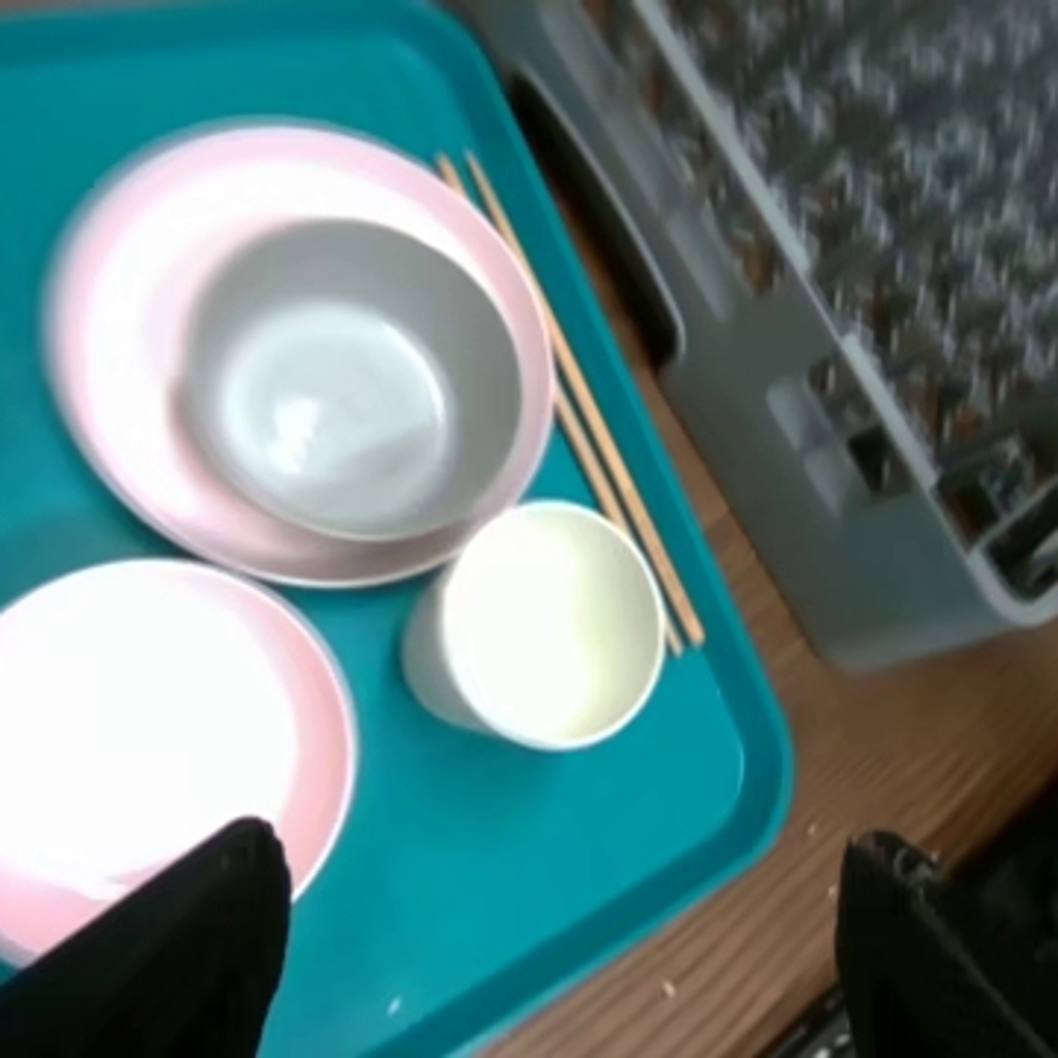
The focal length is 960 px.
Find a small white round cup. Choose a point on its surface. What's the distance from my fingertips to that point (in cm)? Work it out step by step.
Where the fingertips would meet: pixel (558, 869), depth ~ 9.5 cm
Small white round cup: pixel (536, 627), depth ~ 31.9 cm
Ahead = object depth - fingertip depth = 31.9 - 9.5 = 22.4 cm
Right of the fingertips ~ -1.0 cm
Down from the fingertips ~ -0.2 cm
Total distance = sqrt(ahead**2 + right**2 + down**2) = sqrt(22.4**2 + (-1.0)**2 + (-0.2)**2) = 22.4 cm
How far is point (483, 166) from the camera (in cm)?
43.1
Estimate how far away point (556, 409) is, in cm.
41.3
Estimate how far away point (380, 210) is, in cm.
38.9
